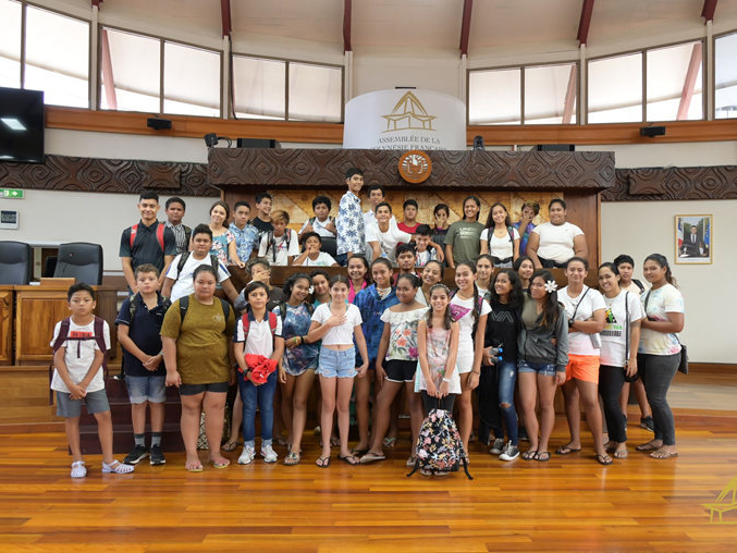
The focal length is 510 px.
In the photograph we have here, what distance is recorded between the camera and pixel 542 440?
3651 mm

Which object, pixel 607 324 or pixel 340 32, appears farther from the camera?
pixel 340 32

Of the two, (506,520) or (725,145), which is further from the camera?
(725,145)

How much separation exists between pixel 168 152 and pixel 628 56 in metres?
7.87

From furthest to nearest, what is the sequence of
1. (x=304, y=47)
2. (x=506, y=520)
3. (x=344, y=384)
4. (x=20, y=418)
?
(x=304, y=47) > (x=20, y=418) > (x=344, y=384) > (x=506, y=520)

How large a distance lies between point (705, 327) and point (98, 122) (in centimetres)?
988

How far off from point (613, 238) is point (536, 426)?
5449 millimetres

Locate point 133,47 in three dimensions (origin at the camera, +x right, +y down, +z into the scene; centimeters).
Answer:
(-384, -374, 847)

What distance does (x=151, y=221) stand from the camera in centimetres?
406

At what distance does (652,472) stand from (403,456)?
1684 millimetres

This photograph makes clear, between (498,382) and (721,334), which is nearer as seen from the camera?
(498,382)

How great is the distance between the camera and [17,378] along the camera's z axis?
15.4ft

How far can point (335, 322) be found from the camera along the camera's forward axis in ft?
11.5

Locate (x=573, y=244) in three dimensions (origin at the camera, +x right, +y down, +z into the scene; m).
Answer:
(1.97, -0.31, 4.87)

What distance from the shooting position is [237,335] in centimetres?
347

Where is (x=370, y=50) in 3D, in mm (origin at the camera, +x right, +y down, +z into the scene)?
(43, -4090, 9268)

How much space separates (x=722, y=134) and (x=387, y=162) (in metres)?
5.37

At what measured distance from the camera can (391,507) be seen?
9.18 ft

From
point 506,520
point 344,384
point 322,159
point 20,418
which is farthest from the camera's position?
point 322,159

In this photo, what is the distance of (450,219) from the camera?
294 inches

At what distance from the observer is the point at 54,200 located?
305 inches

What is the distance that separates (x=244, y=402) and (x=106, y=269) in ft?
17.7

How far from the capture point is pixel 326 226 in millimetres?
5386
